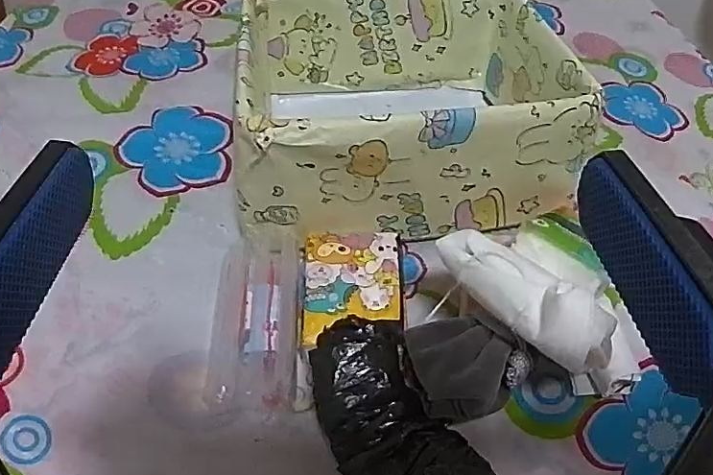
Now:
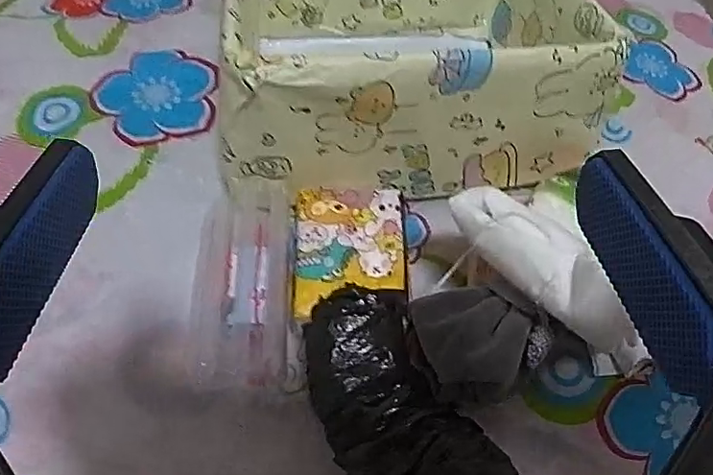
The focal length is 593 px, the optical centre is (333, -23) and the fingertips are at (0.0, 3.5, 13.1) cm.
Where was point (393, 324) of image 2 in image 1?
[388, 350]
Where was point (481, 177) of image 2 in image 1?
[471, 219]
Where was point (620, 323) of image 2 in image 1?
[590, 347]
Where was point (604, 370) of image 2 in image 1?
[582, 390]
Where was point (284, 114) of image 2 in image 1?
[291, 169]
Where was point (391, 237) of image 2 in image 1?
[388, 274]
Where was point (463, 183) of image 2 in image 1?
[455, 225]
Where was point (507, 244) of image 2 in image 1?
[485, 280]
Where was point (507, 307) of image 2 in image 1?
[489, 335]
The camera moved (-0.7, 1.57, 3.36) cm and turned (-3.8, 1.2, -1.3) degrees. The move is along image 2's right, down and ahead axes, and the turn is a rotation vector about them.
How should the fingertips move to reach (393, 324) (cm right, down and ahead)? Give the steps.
Same point in image 1: (388, 350)
Lens distortion: significant, but it mostly cancels in the depth
With the camera's turn undone = (388, 350) rotated by (3.8, -1.2, 1.3) degrees = (366, 298)
Disparity in x = 366 − 393 = -27 px
Pixels from centre = 366 − 333 = 33 px
Depth = (focal length × move right − pixels from centre × move ahead) ÷ disparity = (593 × (-0.7) − 33 × 3.36) ÷ (-27) = (-415.1 − 110.88) ÷ (-27) = -525.98 ÷ (-27) = 19.5 cm
Right of the camera ≈ 2.3 cm
Down from the camera ≈ 13.1 cm
Offset = (right, down, depth) − fingertips = (2.3, 13.1, 19.5) − (0.0, 3.5, 13.1) = (2.3, 9.6, 6.4) cm
Is that point where the fingertips would close? no
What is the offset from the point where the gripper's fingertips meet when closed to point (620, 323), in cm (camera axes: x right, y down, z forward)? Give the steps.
Same point in image 1: (590, 347)
Lens distortion: too large to triangulate
Depth ≈ 15.6 cm
Right of the camera ≈ 9.6 cm
Down from the camera ≈ 11.6 cm
Offset = (right, down, depth) − fingertips = (9.6, 11.6, 15.6) − (0.0, 3.5, 13.1) = (9.6, 8.1, 2.5) cm
Is that point where the fingertips would close? no
